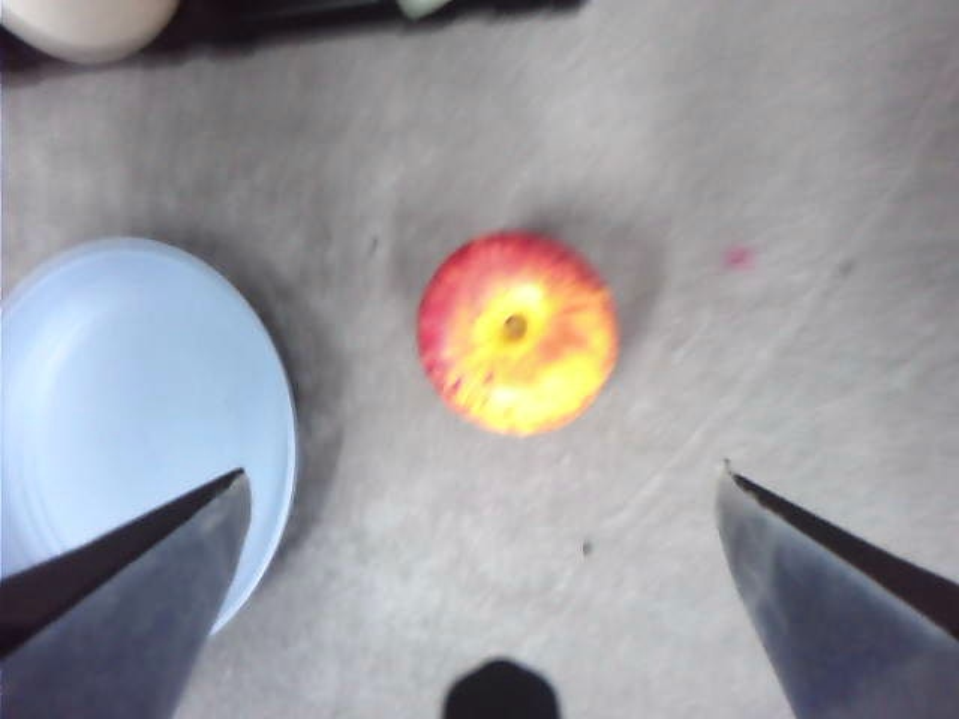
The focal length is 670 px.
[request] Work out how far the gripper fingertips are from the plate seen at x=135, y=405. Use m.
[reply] Around 0.287 meters to the plate seen at x=135, y=405.
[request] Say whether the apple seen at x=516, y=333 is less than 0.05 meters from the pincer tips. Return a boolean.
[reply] false
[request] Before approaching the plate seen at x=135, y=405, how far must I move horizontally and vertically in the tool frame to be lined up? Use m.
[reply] It's 0.185 meters to the left and 0.079 meters down in the gripper's frame.
